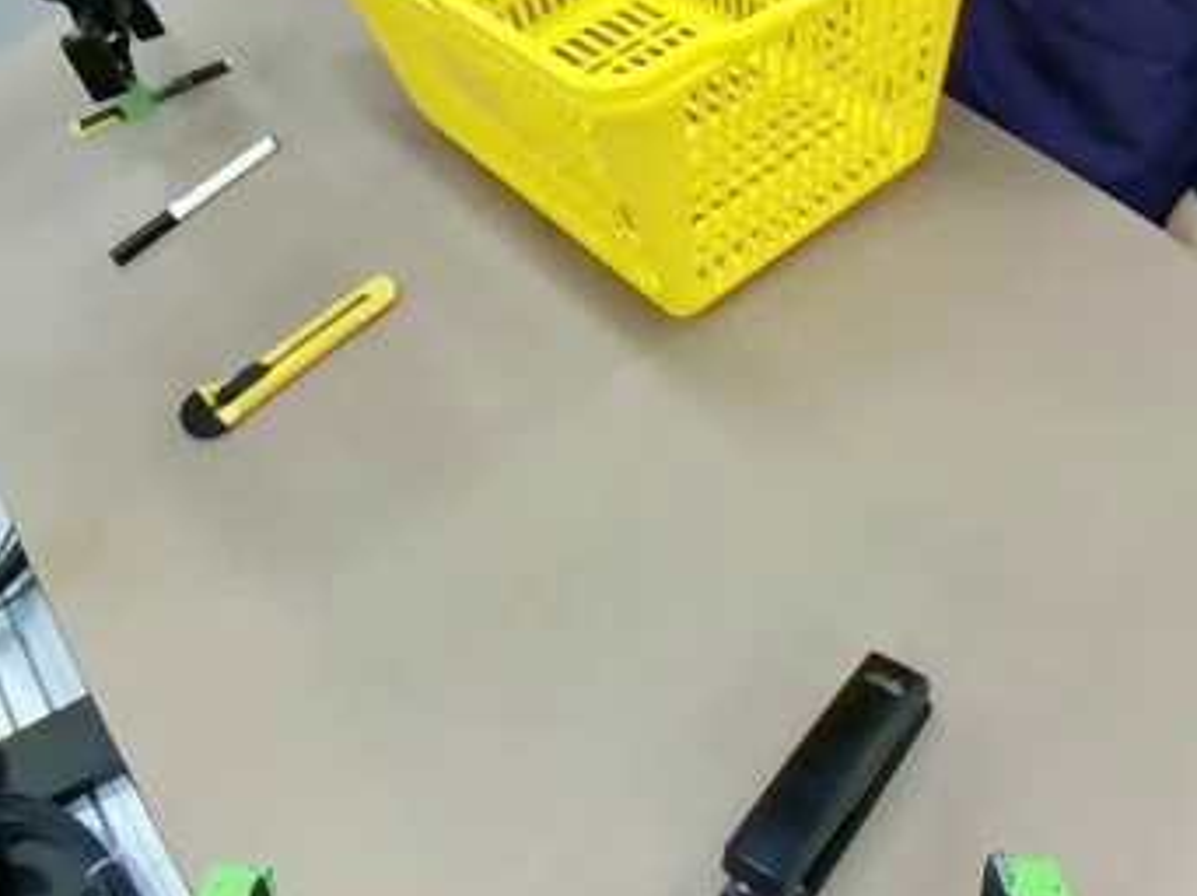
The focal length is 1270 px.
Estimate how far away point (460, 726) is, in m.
0.559
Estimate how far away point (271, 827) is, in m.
0.546
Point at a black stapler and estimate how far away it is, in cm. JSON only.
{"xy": [803, 820], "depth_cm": 46.2}
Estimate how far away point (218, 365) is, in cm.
71.8
